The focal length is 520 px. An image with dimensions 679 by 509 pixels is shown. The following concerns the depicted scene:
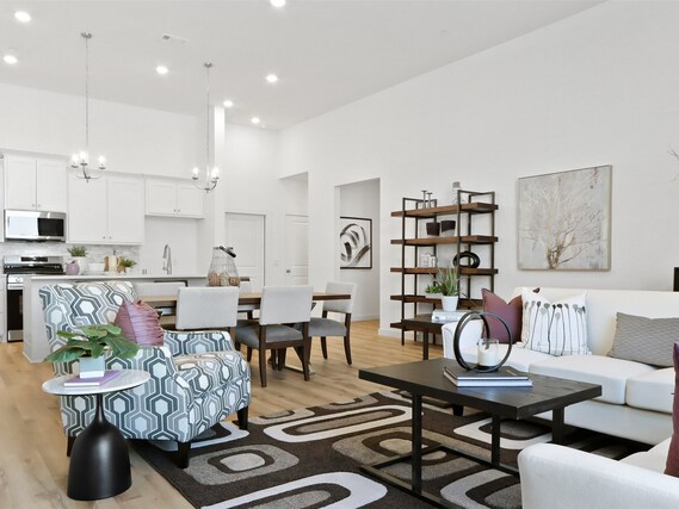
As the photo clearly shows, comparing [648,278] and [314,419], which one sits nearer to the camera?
[314,419]

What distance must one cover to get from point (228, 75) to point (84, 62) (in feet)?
5.52

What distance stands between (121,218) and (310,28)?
4.08 metres

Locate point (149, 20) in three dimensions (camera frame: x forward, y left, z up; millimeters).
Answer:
(5278, 1888, 2331)

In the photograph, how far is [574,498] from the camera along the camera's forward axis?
1.12 m

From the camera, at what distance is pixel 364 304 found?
9273 millimetres

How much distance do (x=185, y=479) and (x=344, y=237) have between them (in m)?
6.65

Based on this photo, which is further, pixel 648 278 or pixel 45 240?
pixel 45 240

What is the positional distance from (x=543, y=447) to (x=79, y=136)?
797 centimetres

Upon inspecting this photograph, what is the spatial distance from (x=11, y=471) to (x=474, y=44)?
557 centimetres

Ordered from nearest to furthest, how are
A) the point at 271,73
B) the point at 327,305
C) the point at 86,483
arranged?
the point at 86,483
the point at 327,305
the point at 271,73

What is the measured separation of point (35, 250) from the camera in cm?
726

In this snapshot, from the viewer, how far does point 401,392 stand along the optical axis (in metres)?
4.00

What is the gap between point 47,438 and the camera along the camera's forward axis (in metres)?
3.06

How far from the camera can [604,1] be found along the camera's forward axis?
4.76 metres

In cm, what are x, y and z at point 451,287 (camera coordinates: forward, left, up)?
(451, -97, -29)

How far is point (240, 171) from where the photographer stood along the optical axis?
8.95m

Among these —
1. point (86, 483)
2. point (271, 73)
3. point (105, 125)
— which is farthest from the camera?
point (105, 125)

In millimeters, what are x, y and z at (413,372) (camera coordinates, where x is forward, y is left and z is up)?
(2497, -354, -565)

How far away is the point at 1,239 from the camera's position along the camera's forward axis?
270 inches

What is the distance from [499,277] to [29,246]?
20.2 feet

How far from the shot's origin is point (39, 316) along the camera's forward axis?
211 inches

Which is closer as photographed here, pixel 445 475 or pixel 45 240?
pixel 445 475
